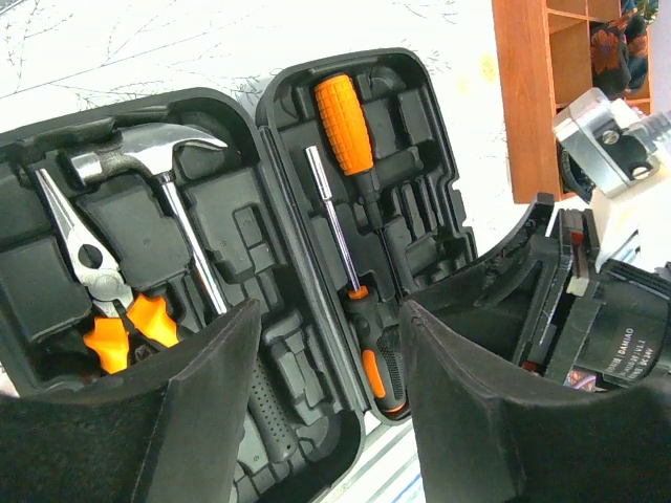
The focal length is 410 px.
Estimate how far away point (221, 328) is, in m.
0.111
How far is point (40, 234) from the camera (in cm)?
18.3
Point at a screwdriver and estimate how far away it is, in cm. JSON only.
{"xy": [383, 366], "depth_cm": 29.0}
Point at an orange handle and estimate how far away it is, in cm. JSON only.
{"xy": [341, 112], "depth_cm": 26.0}
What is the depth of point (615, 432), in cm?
4.1
